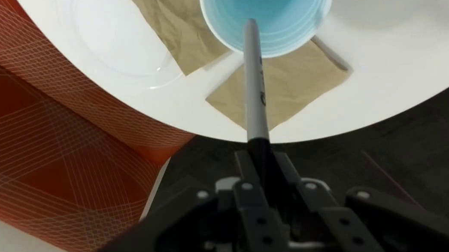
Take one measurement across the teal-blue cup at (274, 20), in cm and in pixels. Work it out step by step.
Real span ≈ 8.8 cm
Opposite edges: (205, 20), (322, 20)
Span in the image = 322 − 205 = 117 px
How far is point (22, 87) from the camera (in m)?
0.901
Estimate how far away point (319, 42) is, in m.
0.364
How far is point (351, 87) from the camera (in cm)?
39.6
